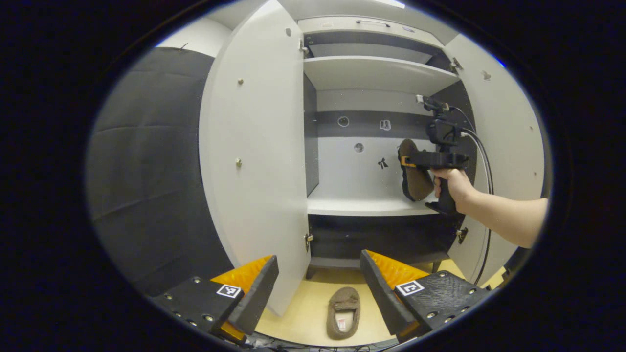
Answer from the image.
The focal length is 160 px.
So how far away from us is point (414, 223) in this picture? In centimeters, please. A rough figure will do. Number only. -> 49
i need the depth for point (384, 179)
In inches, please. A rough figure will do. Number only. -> 20
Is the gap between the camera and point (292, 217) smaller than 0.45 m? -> yes
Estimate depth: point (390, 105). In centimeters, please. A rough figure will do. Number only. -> 46
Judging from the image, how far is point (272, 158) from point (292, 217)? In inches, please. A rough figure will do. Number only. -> 5
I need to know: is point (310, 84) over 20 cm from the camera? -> yes
